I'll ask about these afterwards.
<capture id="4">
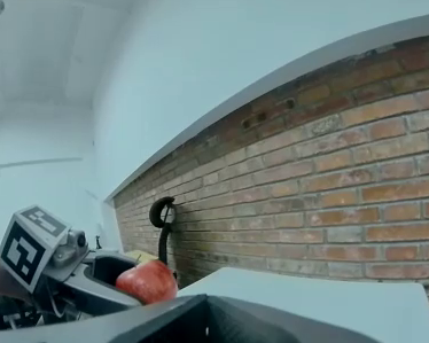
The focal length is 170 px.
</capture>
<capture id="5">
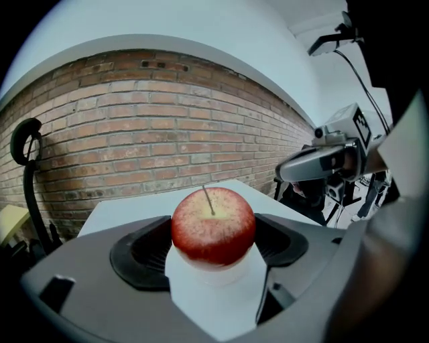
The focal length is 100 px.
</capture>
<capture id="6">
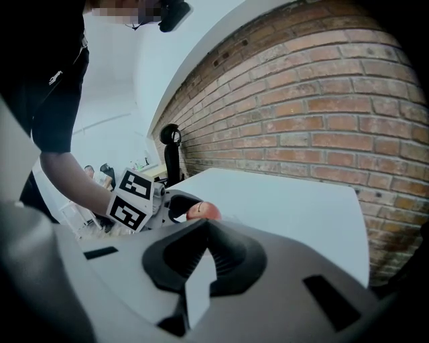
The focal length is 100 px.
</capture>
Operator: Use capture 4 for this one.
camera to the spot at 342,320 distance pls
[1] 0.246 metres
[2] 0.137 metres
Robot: 1
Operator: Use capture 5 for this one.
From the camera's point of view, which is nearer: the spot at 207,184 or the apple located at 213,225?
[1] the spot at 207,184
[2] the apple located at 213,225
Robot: 2
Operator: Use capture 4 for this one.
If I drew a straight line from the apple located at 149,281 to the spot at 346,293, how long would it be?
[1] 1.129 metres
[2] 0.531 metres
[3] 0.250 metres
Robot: 2
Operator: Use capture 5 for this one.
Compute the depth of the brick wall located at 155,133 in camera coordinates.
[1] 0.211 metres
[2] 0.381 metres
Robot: 2
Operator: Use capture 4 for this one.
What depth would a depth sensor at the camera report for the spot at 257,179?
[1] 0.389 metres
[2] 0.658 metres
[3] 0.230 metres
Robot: 2
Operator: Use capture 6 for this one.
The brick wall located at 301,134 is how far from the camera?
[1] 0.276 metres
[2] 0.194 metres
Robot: 1
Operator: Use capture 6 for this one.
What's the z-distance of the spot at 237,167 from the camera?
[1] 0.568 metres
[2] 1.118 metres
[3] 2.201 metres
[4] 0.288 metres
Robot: 1
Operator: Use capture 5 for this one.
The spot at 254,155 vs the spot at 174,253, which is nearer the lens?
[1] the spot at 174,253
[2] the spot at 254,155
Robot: 1
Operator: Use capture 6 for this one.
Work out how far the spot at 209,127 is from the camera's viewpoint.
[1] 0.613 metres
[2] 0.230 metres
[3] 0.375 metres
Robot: 1
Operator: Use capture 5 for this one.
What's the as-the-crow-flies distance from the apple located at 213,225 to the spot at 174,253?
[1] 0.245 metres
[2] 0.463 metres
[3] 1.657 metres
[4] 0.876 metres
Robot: 1
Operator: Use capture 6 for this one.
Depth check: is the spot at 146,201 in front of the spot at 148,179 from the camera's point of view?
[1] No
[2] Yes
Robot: 2
